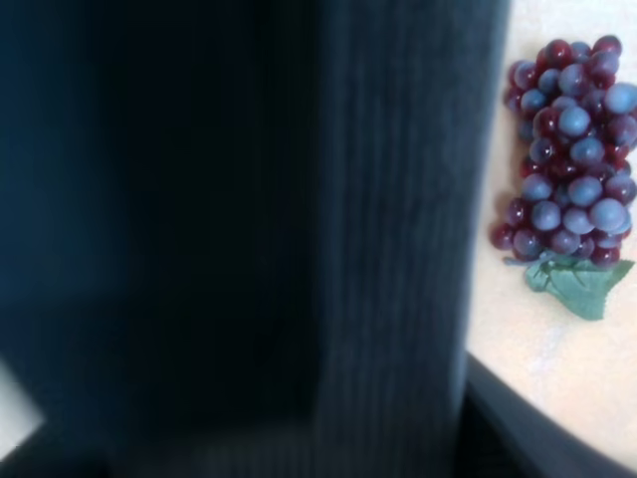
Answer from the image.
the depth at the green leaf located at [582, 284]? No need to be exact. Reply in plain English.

From the lens, the green leaf located at [582, 284] is about 31 centimeters away.

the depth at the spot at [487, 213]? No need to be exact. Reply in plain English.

From the lens, the spot at [487, 213] is about 32 centimeters away.

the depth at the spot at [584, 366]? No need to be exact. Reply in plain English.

From the lens, the spot at [584, 366] is about 34 centimeters away.

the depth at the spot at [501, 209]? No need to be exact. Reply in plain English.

From the lens, the spot at [501, 209] is about 31 centimeters away.

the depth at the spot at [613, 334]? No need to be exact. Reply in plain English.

From the lens, the spot at [613, 334] is about 34 centimeters away.

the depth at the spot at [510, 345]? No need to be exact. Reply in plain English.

From the lens, the spot at [510, 345] is about 33 centimeters away.

